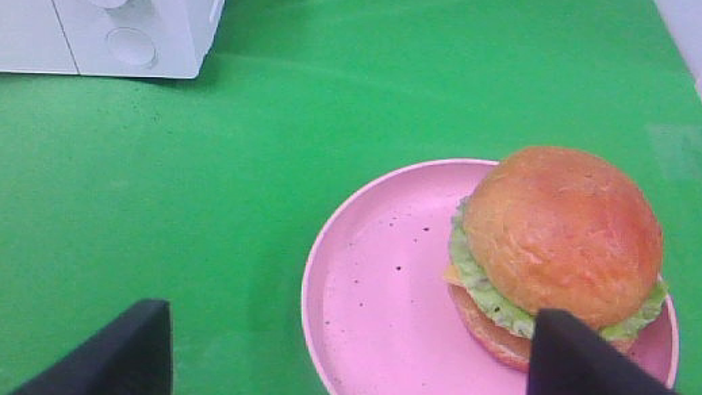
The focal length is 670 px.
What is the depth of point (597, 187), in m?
0.332
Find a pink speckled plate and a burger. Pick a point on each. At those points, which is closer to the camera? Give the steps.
Pink speckled plate: at (384, 336), depth ≈ 39.9 cm
Burger: at (557, 242), depth ≈ 32.6 cm
Comparison: 32.6 < 39.9
Closer to the camera: burger
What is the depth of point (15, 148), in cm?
49.4
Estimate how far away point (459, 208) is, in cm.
39.0
